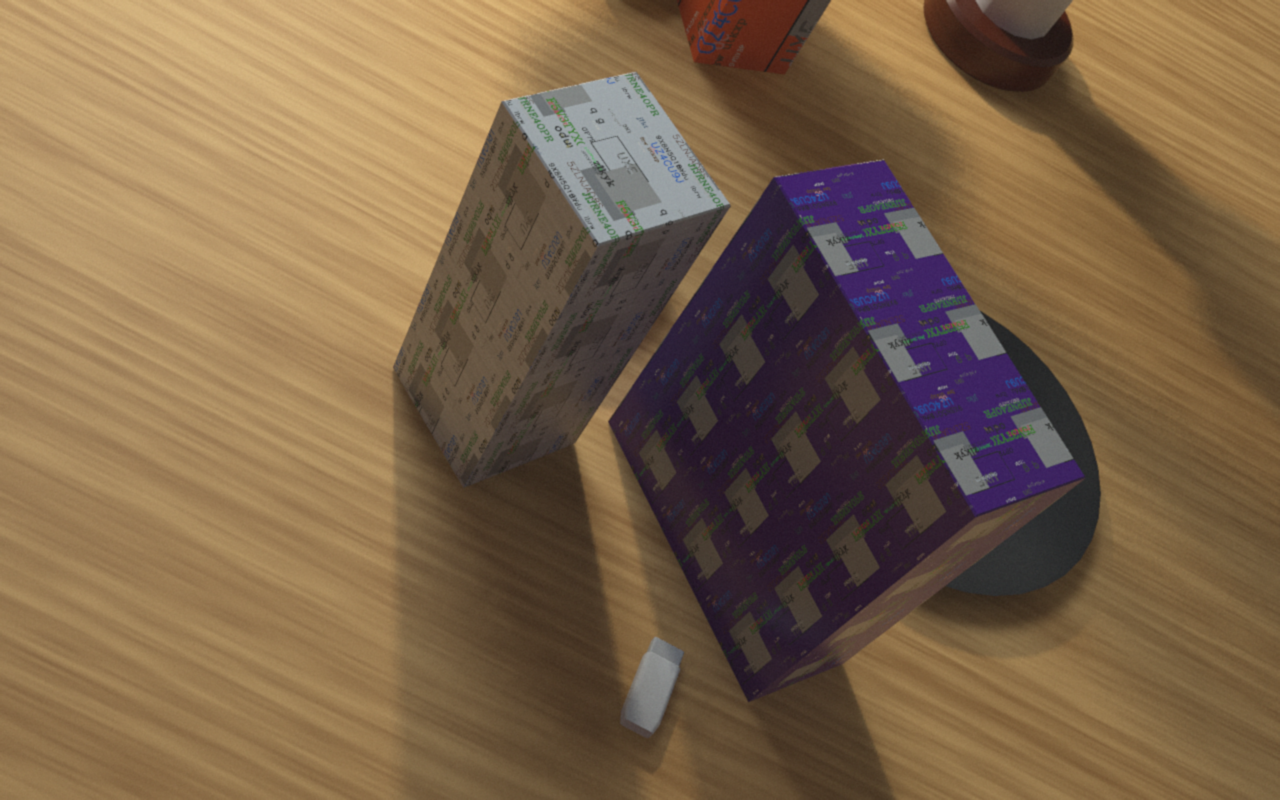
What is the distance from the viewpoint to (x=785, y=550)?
63.5cm

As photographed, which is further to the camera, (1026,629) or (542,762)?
(1026,629)

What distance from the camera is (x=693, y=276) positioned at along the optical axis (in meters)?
0.83

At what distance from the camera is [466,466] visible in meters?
0.68

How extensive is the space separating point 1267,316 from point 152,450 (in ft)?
2.60

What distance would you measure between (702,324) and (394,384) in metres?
0.17

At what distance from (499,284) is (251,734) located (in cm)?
22.2

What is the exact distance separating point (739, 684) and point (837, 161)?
15.63 inches

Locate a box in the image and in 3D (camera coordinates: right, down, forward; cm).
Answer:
(553,271), at (-3.6, -5.3, 56.6)

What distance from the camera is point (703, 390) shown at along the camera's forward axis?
0.66 meters

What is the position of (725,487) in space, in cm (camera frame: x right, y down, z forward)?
(4.1, 4.2, 66.6)

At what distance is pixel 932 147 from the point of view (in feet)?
3.21

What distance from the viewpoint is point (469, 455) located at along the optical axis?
2.223 feet

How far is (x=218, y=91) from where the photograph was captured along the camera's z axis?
77.0 cm

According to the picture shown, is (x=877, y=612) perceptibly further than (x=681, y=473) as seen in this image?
No

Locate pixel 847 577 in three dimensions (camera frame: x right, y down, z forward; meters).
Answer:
(0.091, 0.078, 0.601)

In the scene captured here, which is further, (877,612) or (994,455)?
(877,612)

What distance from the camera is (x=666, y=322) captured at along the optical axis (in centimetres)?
80.2
